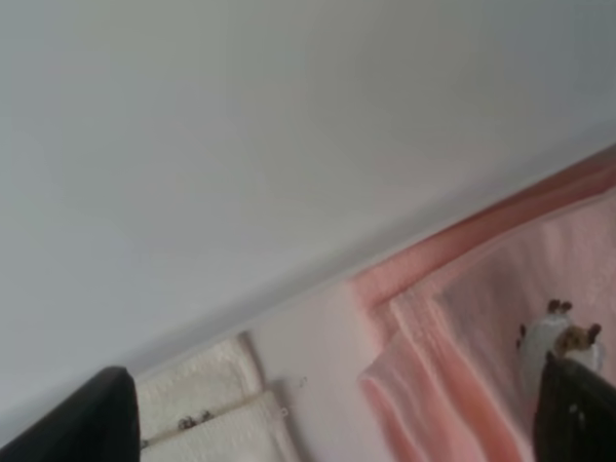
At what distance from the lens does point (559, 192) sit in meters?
0.234

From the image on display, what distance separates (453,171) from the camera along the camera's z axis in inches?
8.80

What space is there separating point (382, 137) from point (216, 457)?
12.4 cm

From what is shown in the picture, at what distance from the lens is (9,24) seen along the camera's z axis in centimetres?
18.3

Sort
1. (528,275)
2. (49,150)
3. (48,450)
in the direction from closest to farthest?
(48,450)
(49,150)
(528,275)

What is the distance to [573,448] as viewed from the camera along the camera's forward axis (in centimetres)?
10.6

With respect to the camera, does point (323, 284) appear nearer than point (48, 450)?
No

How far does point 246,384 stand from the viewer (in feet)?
0.710

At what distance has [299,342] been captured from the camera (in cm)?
22.0

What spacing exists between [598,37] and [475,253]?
90 millimetres

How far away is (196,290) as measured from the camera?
0.683ft

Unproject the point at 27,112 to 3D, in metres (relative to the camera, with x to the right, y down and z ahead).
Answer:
(-0.083, -0.035, 0.188)

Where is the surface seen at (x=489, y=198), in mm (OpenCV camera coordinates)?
(66, -12, 228)

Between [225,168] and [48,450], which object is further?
[225,168]

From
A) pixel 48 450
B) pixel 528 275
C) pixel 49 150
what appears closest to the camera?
pixel 48 450

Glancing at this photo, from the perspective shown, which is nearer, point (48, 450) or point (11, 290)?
point (48, 450)

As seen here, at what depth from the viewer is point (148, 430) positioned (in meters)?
0.211

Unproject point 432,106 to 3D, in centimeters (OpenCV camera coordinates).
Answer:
(4.4, -4.4, 21.8)

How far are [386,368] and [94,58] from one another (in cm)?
14.4

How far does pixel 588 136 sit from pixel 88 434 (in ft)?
0.675

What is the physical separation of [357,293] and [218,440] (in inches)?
2.75

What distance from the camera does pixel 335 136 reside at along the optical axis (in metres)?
0.211

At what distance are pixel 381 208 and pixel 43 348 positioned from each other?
0.394 feet
